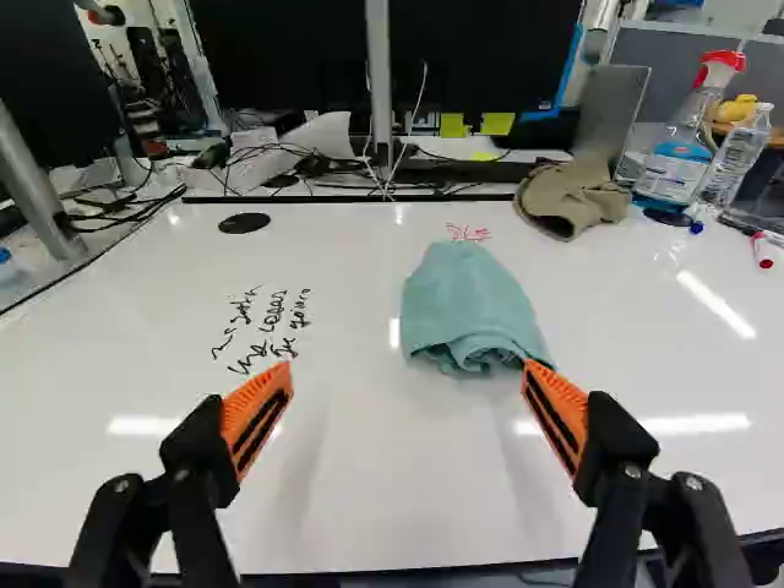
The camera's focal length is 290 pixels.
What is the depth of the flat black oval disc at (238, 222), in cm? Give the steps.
Actual size: about 8.8 cm
Edges: (218, 222), (268, 222)
Size in the image = 268 - 218 = 50 px
Distance = focal length * actual size / size in the image = 290 * 8.8 / 50 = 51.0 cm
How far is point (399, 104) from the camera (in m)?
0.662
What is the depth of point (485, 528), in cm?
18.9
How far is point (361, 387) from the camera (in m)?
0.273
